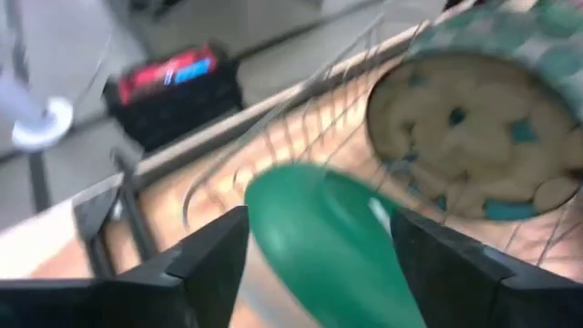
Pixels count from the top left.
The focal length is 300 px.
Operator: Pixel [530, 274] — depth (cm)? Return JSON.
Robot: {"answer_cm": 6.1}
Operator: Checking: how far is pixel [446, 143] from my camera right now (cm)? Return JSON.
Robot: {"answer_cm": 33.6}
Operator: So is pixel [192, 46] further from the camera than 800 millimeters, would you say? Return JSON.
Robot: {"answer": true}
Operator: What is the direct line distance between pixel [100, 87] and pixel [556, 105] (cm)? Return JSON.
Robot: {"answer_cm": 197.7}
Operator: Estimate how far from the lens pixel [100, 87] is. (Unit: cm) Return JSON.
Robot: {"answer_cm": 166.1}
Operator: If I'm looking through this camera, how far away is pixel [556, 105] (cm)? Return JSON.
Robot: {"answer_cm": 23.6}
